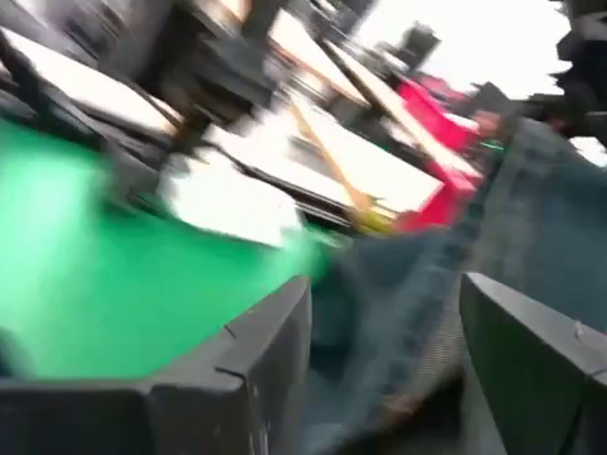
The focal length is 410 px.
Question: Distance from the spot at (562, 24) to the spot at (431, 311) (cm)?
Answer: 18.7 centimeters or so.

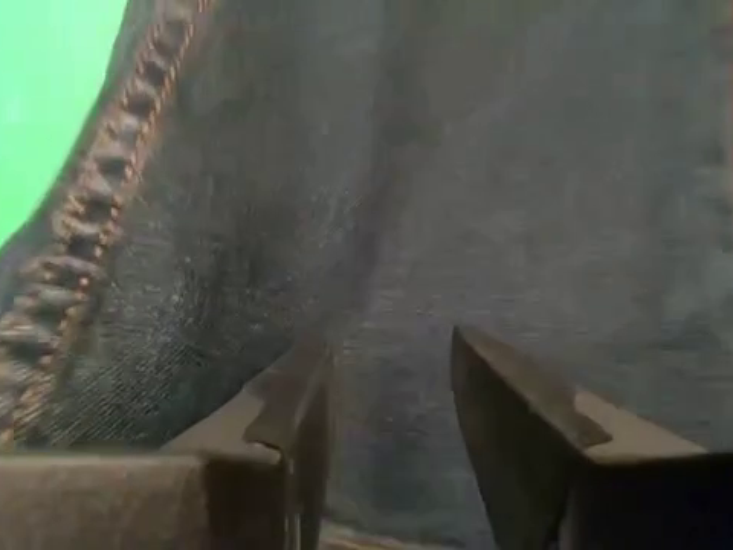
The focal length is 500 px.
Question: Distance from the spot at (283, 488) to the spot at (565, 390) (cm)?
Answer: 4.5 centimeters or so.

